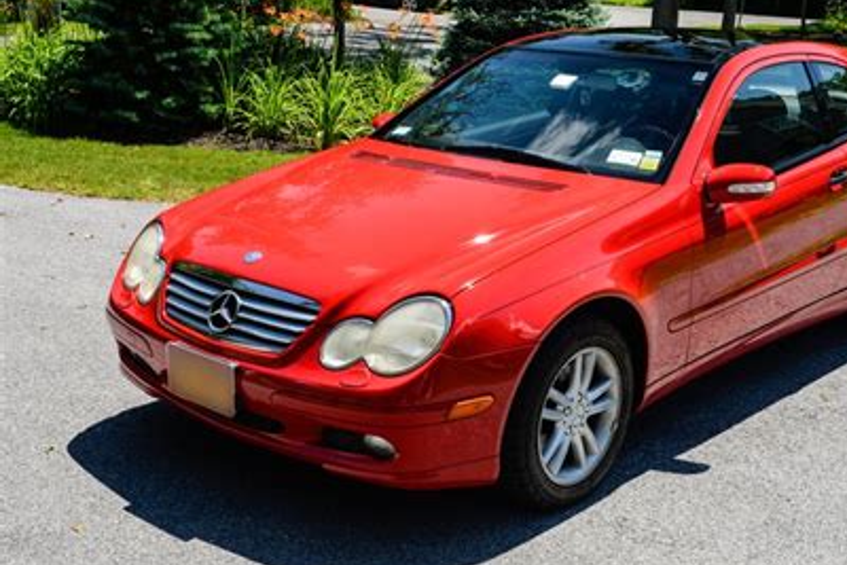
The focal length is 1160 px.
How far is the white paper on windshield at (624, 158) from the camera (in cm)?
475.4
